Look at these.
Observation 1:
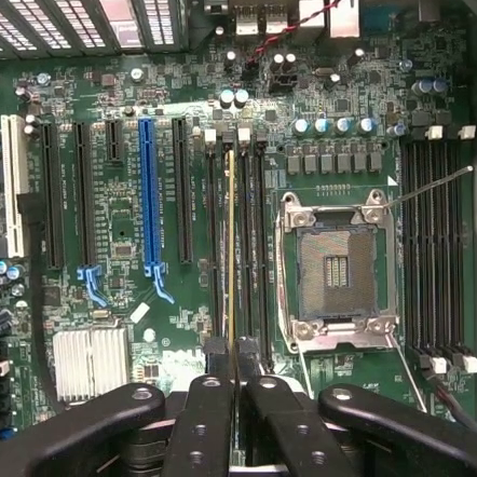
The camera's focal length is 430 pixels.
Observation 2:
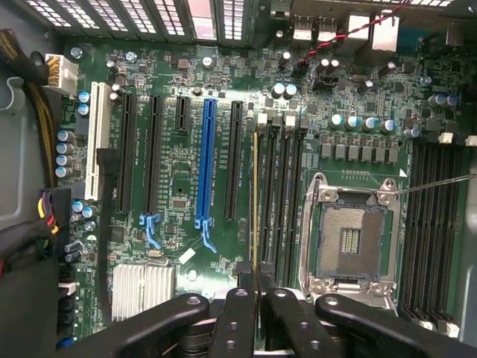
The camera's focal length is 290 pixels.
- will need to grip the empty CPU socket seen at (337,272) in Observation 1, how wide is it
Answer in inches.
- The span of the empty CPU socket seen at (337,272) in Observation 1 from edge to edge is 1.9 inches.
